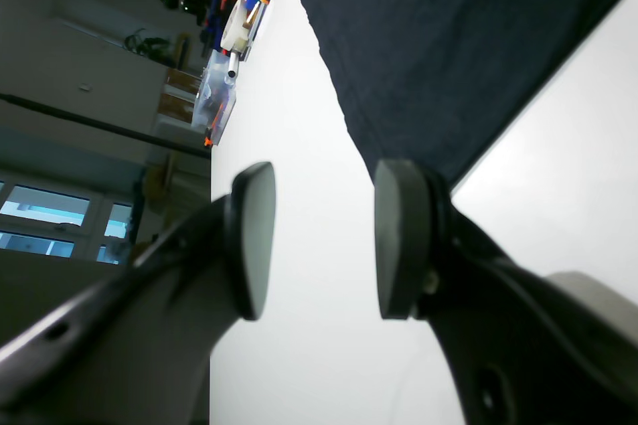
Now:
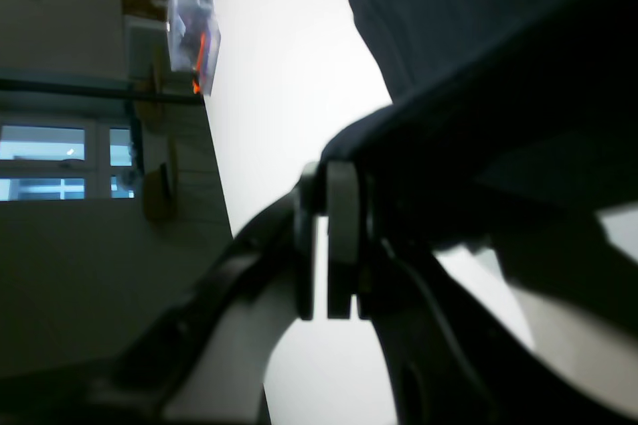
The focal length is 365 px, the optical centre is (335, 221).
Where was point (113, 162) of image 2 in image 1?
[107, 232]
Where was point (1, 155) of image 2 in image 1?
[3, 210]
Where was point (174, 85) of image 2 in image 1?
[184, 175]
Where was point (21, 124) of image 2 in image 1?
[32, 187]
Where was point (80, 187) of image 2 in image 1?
[67, 250]
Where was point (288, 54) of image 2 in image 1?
[279, 88]
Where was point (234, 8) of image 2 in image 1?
[250, 77]
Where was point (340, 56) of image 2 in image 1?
[308, 73]
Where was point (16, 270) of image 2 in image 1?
out of view
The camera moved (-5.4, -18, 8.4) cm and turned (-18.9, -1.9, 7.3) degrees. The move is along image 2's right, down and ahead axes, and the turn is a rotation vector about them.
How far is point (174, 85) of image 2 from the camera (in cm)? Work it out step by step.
Match in image 1: (184, 175)
Lens distortion: small
With the camera's turn undone = (184, 175) rotated by (18.9, 1.9, -7.3) degrees = (172, 66)
Shift in y = 66 - 85 = -19 px
Pixels from centre = 66 - 221 = -155 px
Depth = (focal length * move down - pixels from centre * move ahead) / shift = (365 * (-18) - (-155) * 8.4) / (-19) = (-6570 - (-1302)) / (-19) = -5268 / (-19) = 277.3 cm
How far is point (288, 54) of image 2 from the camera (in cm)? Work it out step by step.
Match in image 1: (279, 88)
Lens distortion: small
With the camera's turn undone = (279, 88) rotated by (18.9, 1.9, -7.3) degrees = (253, -62)
Shift in y = -62 - 54 = -116 px
Pixels from centre = -62 - 221 = -283 px
Depth = (focal length * move down - pixels from centre * move ahead) / shift = (365 * (-18) - (-283) * 8.4) / (-116) = (-6570 - (-2377.2)) / (-116) = -4192.8 / (-116) = 36.1 cm
